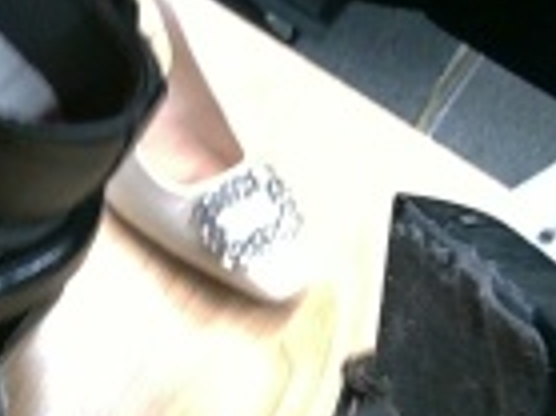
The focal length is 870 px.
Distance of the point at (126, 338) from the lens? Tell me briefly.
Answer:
The point at (126, 338) sits about 16.3 inches away.
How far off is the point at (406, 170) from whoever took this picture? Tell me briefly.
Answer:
It's roughly 21.9 inches from the lens.
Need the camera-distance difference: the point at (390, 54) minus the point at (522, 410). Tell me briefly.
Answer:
65.3 inches more distance.
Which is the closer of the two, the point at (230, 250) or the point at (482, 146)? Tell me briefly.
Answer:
It's the point at (230, 250).
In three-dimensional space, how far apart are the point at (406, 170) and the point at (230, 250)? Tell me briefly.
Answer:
approx 6.7 inches
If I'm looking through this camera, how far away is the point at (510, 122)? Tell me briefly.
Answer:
68.5 inches or so.
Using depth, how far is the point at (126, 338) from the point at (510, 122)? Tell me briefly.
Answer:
I'd say 56.3 inches.
